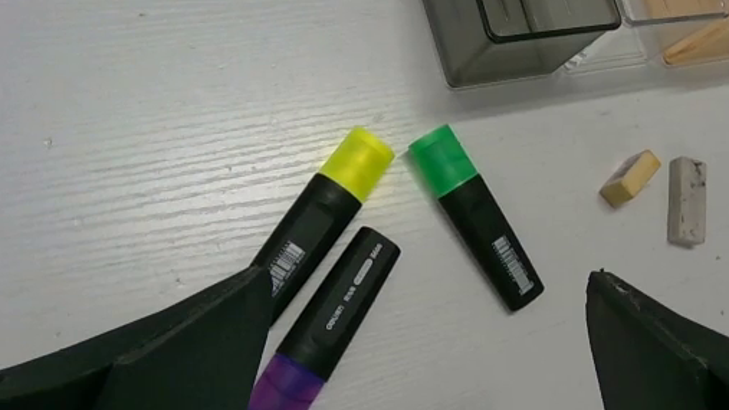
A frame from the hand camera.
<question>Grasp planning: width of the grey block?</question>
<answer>roughly 23 millimetres</answer>
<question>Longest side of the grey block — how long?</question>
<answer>Probably 57 millimetres.</answer>
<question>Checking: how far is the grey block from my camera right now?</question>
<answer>Roughly 356 millimetres.</answer>
